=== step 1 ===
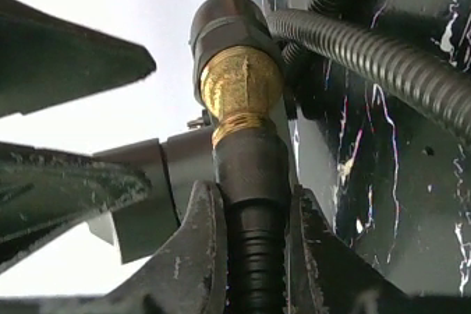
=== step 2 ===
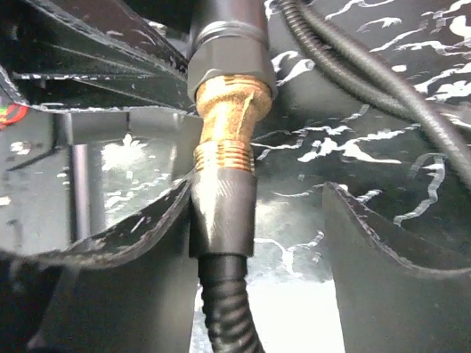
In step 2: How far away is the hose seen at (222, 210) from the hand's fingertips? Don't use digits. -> Five centimetres.
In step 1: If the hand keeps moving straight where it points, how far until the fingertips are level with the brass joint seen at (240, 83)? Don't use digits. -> Three centimetres.
